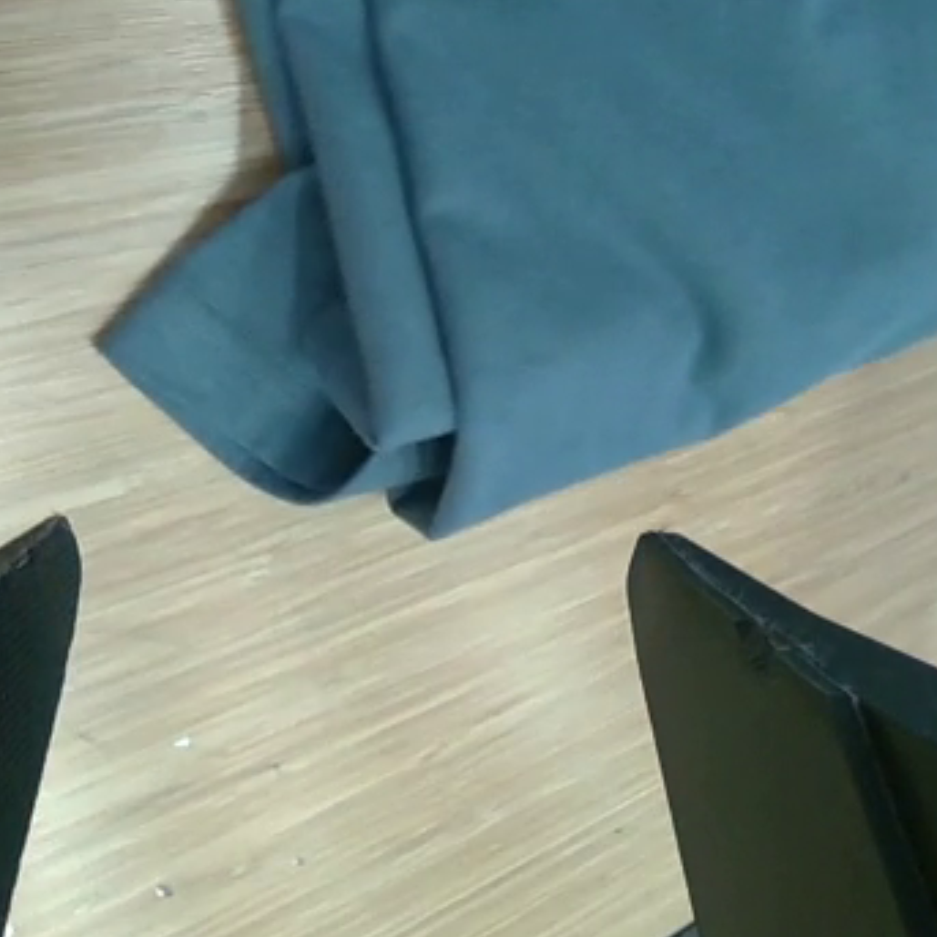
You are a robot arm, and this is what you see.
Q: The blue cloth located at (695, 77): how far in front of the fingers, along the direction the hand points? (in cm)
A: 11.0 cm
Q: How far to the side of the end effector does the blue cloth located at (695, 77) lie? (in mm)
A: right 68 mm
